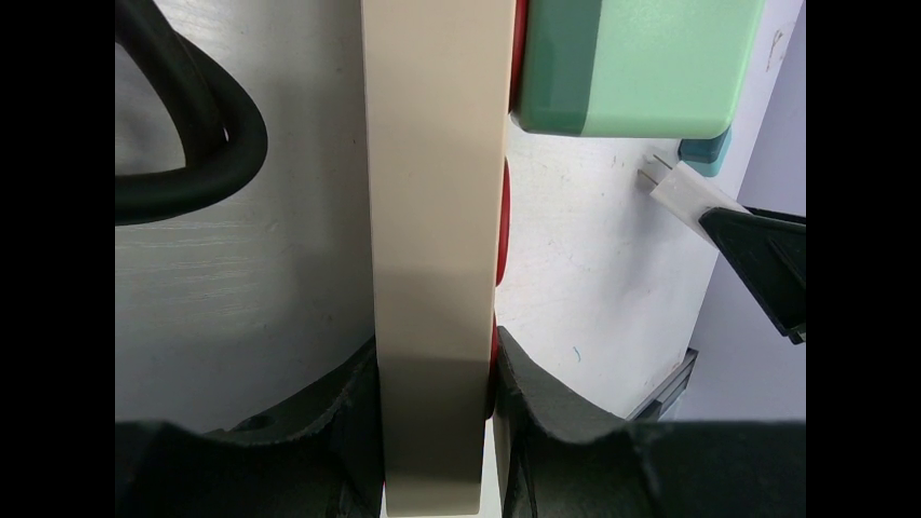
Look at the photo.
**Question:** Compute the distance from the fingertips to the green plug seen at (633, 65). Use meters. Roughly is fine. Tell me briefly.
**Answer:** Around 0.10m, I'd say.

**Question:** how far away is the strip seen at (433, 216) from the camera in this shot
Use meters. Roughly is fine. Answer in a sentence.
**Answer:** The camera is 0.09m from the strip seen at (433, 216).

